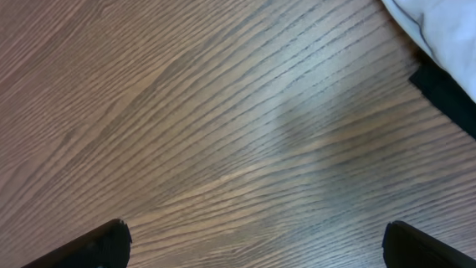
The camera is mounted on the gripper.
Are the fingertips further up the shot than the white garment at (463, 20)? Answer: No.
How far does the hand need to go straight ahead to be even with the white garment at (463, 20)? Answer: Roughly 98 mm ahead of the tips.
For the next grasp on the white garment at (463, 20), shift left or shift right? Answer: Going by the photo, right.
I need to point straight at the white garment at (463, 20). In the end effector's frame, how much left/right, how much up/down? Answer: It's 120 mm to the right and 67 mm up in the gripper's frame.
